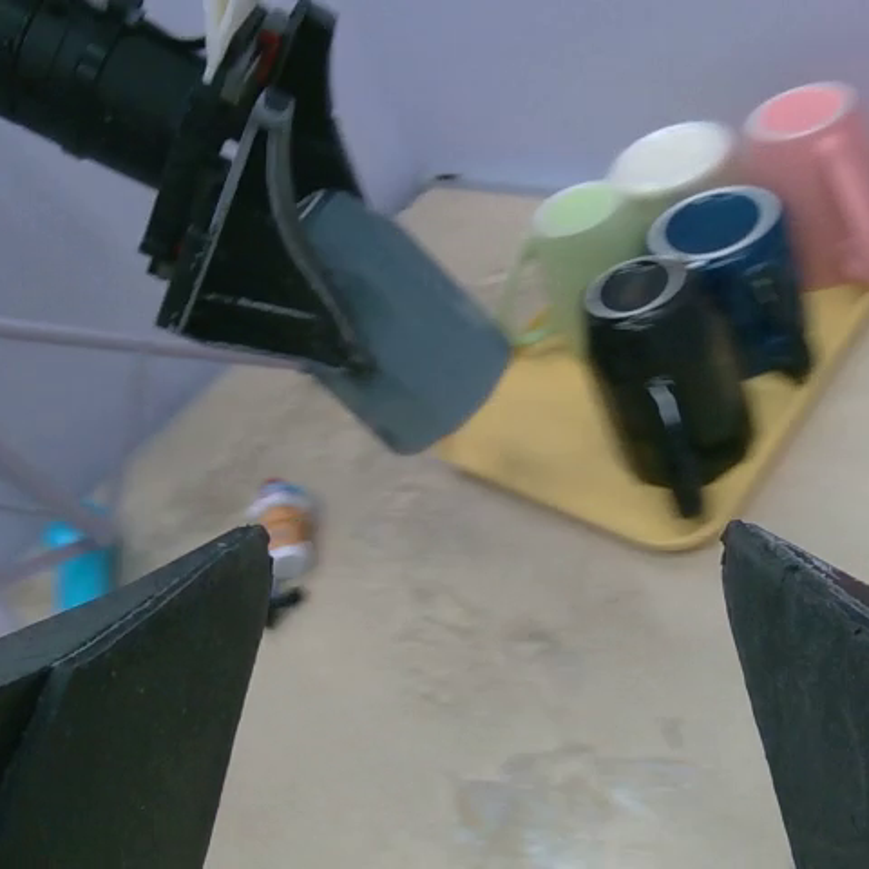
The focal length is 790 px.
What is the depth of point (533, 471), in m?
0.49
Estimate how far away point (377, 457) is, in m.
0.56
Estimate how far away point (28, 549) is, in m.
0.68
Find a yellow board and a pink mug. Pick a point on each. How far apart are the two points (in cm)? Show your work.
Yellow board: at (534, 444), depth ~ 51.0 cm
Pink mug: at (808, 143), depth ~ 45.9 cm
Offset in the image plane ~ 23.7 cm
Depth offset = 51.0 - 45.9 = 5.1 cm
Straight-line distance = sqrt(offset in the image plane**2 + depth offset**2) = sqrt(23.7**2 + 5.1**2) = 24.2 cm
